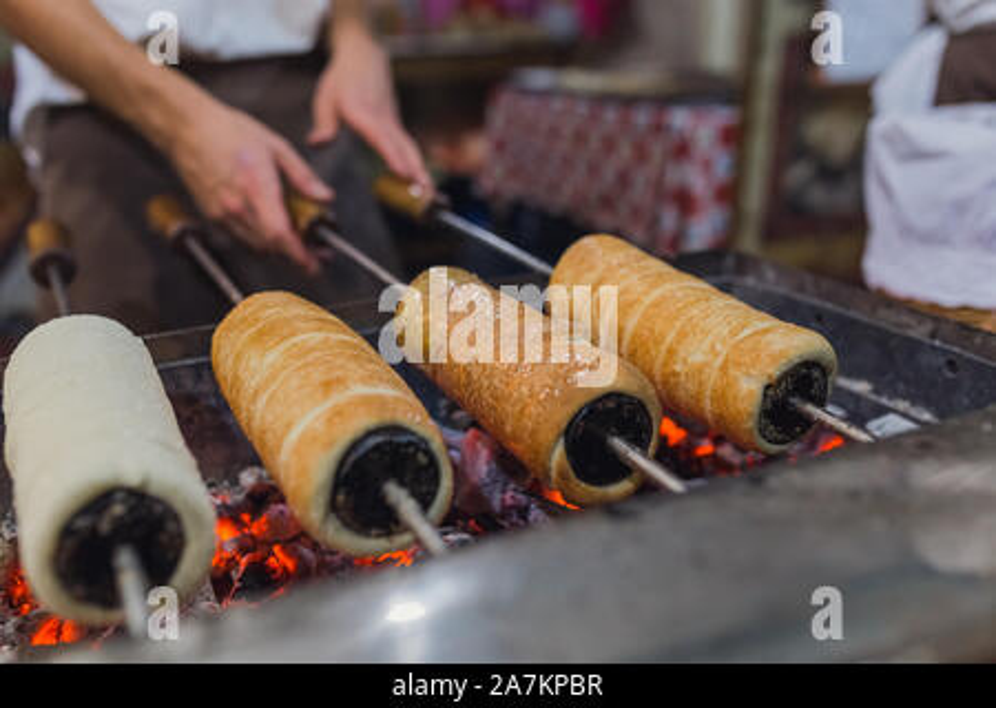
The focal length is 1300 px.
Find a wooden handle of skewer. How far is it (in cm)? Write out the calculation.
Pixel: (49, 251)
Edges: (40, 220), (65, 284)
Apparent span = √((65 - 40)² + (284 - 220)²) = 69 px
Physical span ≈ 5.1 cm
Distance = focal length · physical span / apparent span = 1300 · 5.1 / 69 = 96.1 cm
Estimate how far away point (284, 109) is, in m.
1.187
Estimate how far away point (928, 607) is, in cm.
64.4
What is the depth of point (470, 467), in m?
0.850
